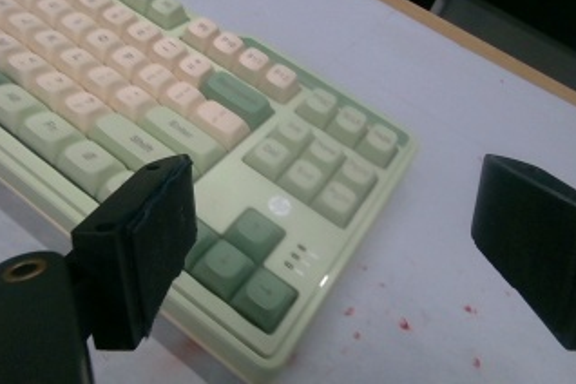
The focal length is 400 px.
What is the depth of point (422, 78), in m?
0.340
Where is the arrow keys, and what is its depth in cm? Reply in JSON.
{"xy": [238, 263], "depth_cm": 14.8}
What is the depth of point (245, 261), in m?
0.149
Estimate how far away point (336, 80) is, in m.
0.301
